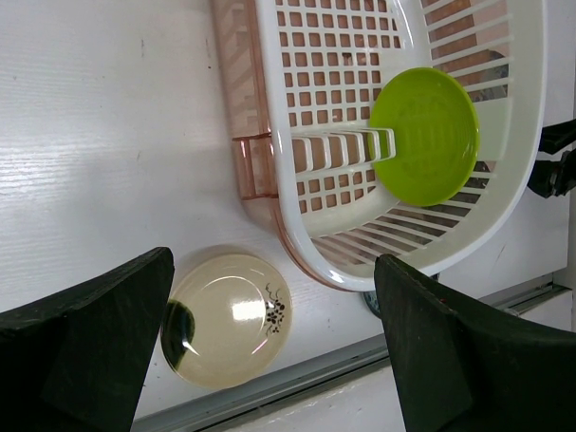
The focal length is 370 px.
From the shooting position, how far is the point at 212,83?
1.292 feet

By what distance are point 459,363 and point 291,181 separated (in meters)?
0.19

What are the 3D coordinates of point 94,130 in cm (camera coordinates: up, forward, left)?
(8.0, 34.7, 18.2)

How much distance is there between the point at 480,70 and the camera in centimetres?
44.0

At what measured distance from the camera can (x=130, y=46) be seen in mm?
354

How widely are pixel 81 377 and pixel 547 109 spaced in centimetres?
83.3

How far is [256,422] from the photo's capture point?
17.40 inches

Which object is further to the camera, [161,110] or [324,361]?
[324,361]

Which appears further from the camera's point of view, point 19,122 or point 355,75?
point 355,75

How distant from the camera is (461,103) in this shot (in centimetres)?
36.2

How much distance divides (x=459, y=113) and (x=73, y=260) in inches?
15.75

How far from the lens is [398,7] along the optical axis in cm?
48.2

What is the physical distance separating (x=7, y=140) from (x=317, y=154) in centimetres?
28.5

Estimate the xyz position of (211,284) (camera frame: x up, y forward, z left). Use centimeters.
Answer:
(-7.5, 40.7, 8.4)

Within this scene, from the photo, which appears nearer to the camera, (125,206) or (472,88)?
(125,206)

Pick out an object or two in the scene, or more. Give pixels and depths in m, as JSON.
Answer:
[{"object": "tan plate", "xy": [225, 317], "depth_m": 0.419}, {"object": "lime-green plate", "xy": [424, 137], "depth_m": 0.416}]

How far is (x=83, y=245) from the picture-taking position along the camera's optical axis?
35.0 centimetres

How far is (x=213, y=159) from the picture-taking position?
402 millimetres
